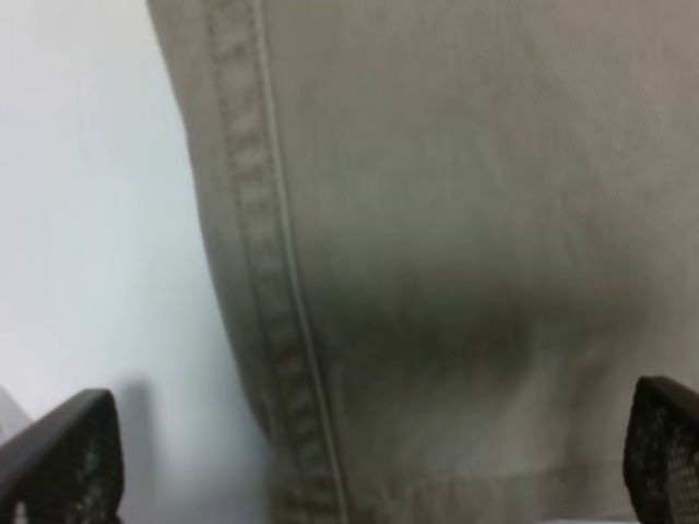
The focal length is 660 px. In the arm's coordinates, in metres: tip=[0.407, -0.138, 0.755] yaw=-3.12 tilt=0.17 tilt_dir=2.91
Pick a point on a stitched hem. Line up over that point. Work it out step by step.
Stitched hem: pixel (257, 273)
Spot straight below the gripper: (355, 380)
Error right in the image ≈ -0.018 m
Error up in the image ≈ 0.026 m
Image right, in the arm's axes = (cos(yaw), sin(yaw)) = (cos(-3.12), sin(-3.12)) = (-1.000, -0.022)
Image up, in the arm's axes = (-sin(yaw), cos(yaw)) = (0.022, -1.000)
Move = error right × image right + error up × image up = -0.018 × (-1.000, -0.022) + 0.026 × (0.022, -1.000) = (0.019, -0.026) m
Target = tip + move = (0.407, -0.138) + (0.019, -0.026) = (0.426, -0.164) m
Length of the move = √(0.019² + (-0.026)²) = 0.032 m
Lined up to begin with (within 0.02 m)? 0.032 ≥ 0.02, so no
